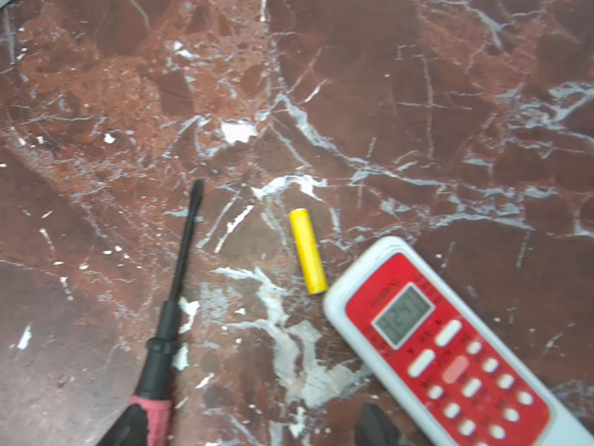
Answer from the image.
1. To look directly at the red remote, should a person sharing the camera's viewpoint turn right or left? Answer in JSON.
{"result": "right"}
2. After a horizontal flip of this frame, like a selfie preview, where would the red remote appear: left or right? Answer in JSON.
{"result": "left"}
